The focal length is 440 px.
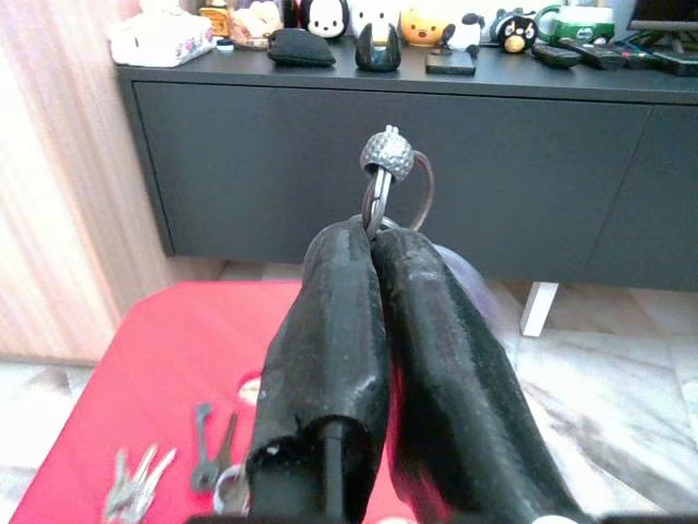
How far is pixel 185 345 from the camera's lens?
38.2cm

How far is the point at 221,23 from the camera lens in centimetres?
86.4

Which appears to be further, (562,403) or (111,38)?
(562,403)

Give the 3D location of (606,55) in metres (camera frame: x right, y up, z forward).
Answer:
(0.451, 0.351, 0.755)

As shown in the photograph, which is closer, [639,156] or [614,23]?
[639,156]

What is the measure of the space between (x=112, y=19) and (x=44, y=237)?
13.31 inches

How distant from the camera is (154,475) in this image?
284 mm

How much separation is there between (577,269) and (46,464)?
80.6cm

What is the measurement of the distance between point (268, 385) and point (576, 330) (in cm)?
111.6

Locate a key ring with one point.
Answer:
(389,164)

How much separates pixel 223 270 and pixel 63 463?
0.86 meters

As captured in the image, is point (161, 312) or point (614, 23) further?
point (614, 23)

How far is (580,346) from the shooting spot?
0.98 m

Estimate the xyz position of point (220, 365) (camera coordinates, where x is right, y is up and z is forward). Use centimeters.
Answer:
(-10.4, -8.9, 36.5)

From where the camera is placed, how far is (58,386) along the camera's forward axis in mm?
866

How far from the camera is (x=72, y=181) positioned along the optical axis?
0.60m

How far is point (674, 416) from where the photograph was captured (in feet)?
2.74

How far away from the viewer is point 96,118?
637 millimetres
